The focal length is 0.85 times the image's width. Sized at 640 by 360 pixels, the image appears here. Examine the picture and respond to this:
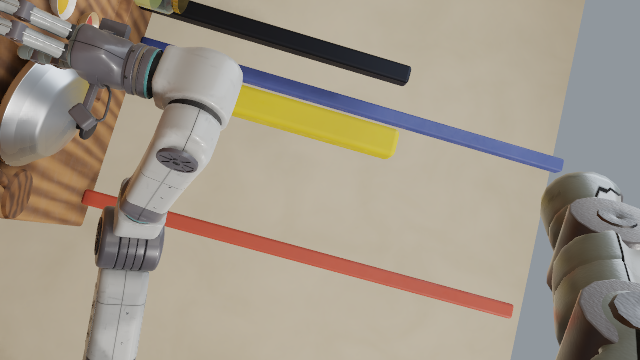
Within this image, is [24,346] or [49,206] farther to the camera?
[24,346]

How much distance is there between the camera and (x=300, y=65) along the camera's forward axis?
2.786 metres

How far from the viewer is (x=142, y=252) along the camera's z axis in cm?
87.0

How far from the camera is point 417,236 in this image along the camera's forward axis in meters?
2.745

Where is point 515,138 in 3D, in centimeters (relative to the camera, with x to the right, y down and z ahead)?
(101.8, -21.6, 286.1)

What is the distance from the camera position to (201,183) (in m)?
2.665

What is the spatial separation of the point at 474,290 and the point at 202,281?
4.391 feet

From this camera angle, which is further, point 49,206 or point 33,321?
point 33,321

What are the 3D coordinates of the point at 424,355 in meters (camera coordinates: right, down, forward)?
(0.510, 0.856, 2.679)

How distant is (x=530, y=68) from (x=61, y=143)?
8.035ft

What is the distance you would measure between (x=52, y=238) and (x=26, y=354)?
0.530m

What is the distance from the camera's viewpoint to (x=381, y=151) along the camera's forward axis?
1.663 meters

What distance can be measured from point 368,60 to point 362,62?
0.021 metres

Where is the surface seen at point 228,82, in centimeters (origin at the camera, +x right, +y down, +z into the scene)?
(-10.2, -10.9, 61.1)

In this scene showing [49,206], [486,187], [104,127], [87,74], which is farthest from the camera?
[486,187]

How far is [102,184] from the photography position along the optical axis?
8.581 ft

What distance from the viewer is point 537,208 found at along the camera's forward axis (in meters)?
2.828

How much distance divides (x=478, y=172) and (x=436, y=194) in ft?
0.828

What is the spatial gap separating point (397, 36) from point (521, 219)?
113.9 centimetres

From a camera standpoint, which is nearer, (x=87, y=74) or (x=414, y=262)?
(x=87, y=74)

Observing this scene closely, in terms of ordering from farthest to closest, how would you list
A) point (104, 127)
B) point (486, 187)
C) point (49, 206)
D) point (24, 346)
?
point (486, 187), point (24, 346), point (104, 127), point (49, 206)

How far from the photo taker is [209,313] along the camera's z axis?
259.7 cm

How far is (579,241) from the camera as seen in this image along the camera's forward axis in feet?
0.348
